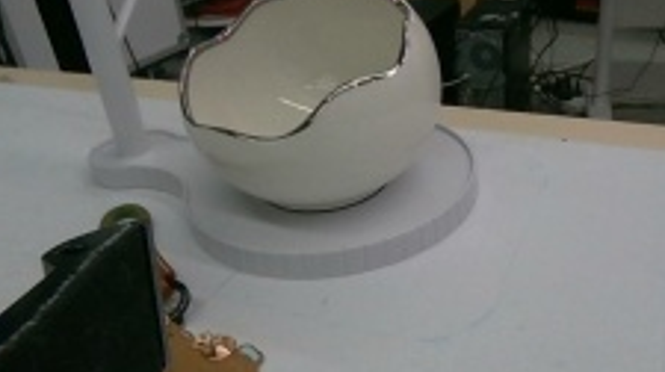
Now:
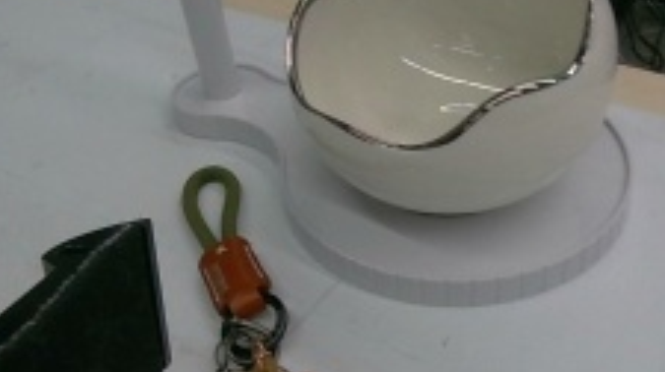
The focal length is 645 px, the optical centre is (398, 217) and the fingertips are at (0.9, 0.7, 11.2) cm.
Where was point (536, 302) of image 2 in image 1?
[399, 266]
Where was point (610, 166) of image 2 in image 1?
[456, 163]
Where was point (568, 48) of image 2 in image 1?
[392, 58]
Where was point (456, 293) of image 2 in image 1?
[331, 263]
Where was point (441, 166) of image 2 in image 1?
[305, 157]
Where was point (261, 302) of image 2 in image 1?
[169, 288]
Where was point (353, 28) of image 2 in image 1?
[237, 75]
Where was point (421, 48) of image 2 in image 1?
[295, 90]
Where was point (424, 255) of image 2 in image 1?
[305, 239]
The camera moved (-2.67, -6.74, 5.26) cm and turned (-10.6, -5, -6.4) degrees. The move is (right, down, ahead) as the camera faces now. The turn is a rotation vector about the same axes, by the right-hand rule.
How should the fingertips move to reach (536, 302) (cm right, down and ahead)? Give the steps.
Match in image 1: (399, 266)
Lens distortion: small
Without the rotation = (399, 266) rotated by (10.6, 5, 6.4) degrees = (457, 149)
Shift in y = 149 − 302 = -153 px
Pixels from centre = 149 − 217 = -68 px
Depth = (focal length × move down − pixels from centre × move ahead) ÷ shift = (645 × (-6.74) − (-68) × 5.26) ÷ (-153) = (-4347.3 − (-357.68)) ÷ (-153) = -3989.62 ÷ (-153) = 26.1 cm
Right of the camera = (x − centre x) × depth ÷ focal length = (536 − 398) × 26.1 ÷ 645 = 5.6 cm
Down from the camera = (y − centre y) × depth ÷ focal length = (302 − 217) × 26.1 ÷ 645 = 3.4 cm
Offset = (right, down, depth) − fingertips = (5.6, 3.4, 26.1) − (0.9, 0.7, 11.2) = (4.7, 2.7, 14.9) cm
Between the fingers? no
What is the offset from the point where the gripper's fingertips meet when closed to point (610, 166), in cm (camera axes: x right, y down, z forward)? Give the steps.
Match in image 1: (456, 163)
Lens distortion: small
Without the rotation = (456, 163) rotated by (10.6, 5, 6.4) degrees = (529, 49)
Shift in y = 49 − 166 = -117 px
Pixels from centre = 49 − 217 = -168 px
Depth = (focal length × move down − pixels from centre × move ahead) ÷ shift = (645 × (-6.74) − (-168) × 5.26) ÷ (-117) = (-4347.3 − (-883.68)) ÷ (-117) = -3463.62 ÷ (-117) = 29.6 cm
Right of the camera = (x − centre x) × depth ÷ focal length = (610 − 398) × 29.6 ÷ 645 = 9.7 cm
Down from the camera = (y − centre y) × depth ÷ focal length = (166 − 217) × 29.6 ÷ 645 = -2.3 cm
Offset = (right, down, depth) − fingertips = (9.7, -2.3, 29.6) − (0.9, 0.7, 11.2) = (8.8, -3.0, 18.4) cm
Between the fingers? no
